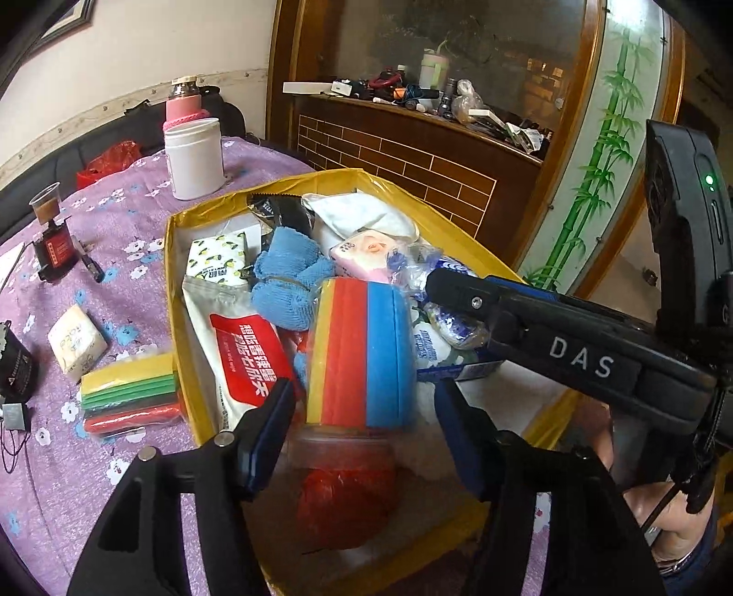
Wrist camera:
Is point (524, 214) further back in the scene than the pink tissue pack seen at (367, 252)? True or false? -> true
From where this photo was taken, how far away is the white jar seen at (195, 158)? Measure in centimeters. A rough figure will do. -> 29
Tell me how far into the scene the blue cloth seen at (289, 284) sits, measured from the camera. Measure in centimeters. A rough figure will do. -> 16
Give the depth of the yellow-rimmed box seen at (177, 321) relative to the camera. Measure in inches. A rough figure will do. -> 6
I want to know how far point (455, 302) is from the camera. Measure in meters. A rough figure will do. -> 0.13
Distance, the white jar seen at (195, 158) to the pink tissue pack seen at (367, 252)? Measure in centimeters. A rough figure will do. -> 28
